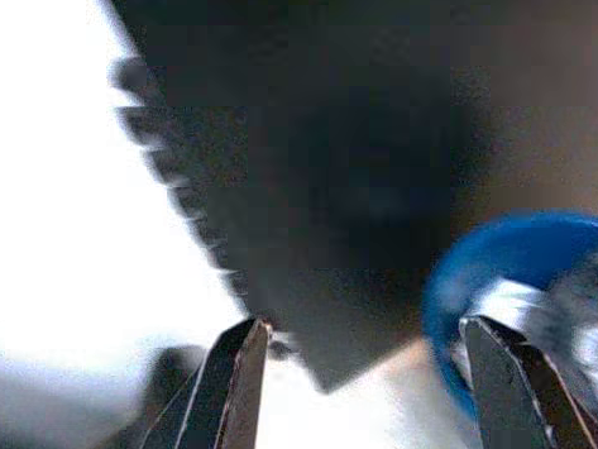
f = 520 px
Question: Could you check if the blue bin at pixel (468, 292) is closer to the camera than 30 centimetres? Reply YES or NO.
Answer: NO.

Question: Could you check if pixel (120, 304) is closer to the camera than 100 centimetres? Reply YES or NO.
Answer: YES.

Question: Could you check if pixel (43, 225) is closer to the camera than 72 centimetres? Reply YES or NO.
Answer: YES.

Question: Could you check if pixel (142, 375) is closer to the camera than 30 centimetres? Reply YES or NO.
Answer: NO.

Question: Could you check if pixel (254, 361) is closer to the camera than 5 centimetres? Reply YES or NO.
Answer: NO.

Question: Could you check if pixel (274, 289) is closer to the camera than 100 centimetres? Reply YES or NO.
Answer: YES.

